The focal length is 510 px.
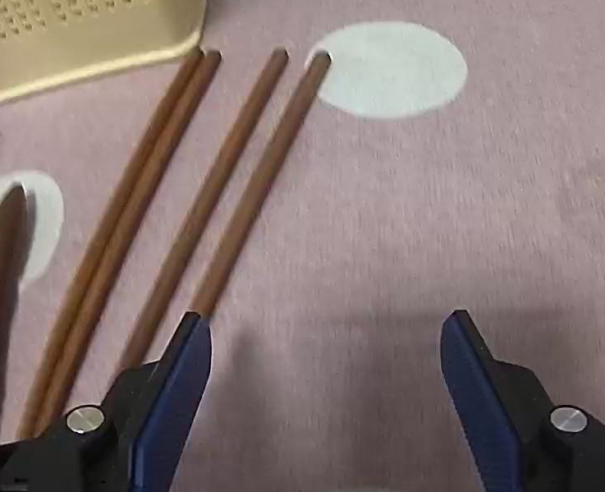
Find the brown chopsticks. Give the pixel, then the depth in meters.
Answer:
(261, 190), 0.177 meters

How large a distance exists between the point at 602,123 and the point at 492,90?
4.9 centimetres

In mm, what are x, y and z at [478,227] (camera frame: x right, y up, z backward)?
(57, 5, -158)

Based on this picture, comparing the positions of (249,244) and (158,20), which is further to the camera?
(158,20)

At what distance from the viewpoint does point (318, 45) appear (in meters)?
0.222

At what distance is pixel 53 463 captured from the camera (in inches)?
2.73

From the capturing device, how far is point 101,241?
0.173 meters

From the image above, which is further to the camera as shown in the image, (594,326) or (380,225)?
(380,225)

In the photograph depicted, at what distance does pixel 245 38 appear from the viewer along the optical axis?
9.19 inches

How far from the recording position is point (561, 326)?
135 millimetres

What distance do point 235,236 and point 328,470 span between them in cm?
8.1

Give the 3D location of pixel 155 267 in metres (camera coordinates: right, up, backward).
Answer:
(-0.050, -0.008, -0.168)

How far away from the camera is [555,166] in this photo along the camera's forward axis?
6.52 inches

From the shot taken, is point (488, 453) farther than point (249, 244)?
No

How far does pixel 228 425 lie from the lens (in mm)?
136

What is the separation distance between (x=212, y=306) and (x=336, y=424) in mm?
53

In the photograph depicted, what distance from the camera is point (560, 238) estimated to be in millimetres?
150

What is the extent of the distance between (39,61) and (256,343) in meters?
0.192
